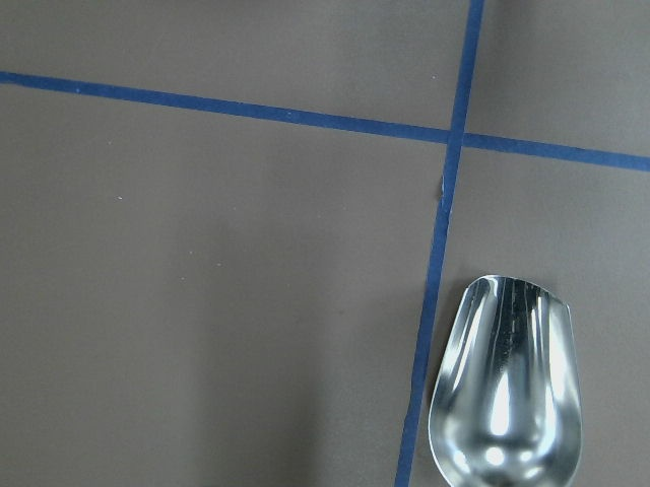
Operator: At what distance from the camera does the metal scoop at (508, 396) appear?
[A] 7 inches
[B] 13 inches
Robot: [B] 13 inches
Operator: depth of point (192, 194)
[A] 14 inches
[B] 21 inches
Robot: [A] 14 inches
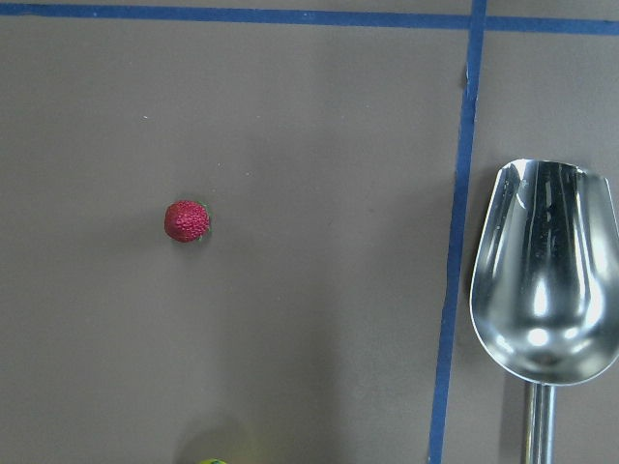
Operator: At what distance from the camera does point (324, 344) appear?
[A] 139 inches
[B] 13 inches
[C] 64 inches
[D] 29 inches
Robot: [B] 13 inches
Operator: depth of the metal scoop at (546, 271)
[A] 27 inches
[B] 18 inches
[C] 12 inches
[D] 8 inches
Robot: [C] 12 inches
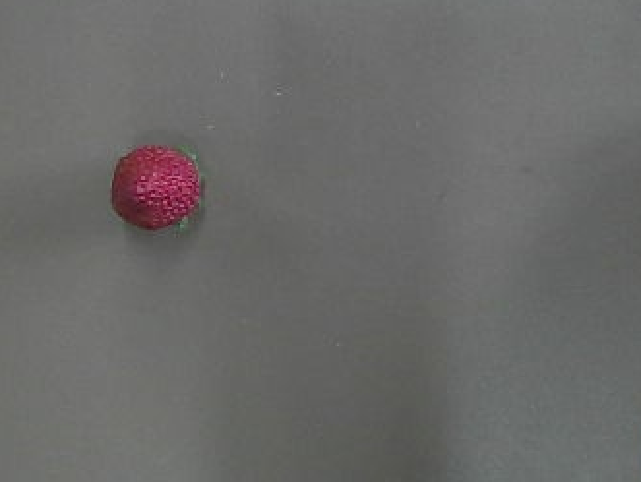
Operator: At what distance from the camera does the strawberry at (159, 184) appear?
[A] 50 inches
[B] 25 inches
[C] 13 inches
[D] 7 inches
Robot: [C] 13 inches
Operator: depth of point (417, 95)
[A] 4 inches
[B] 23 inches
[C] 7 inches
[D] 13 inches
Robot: [D] 13 inches
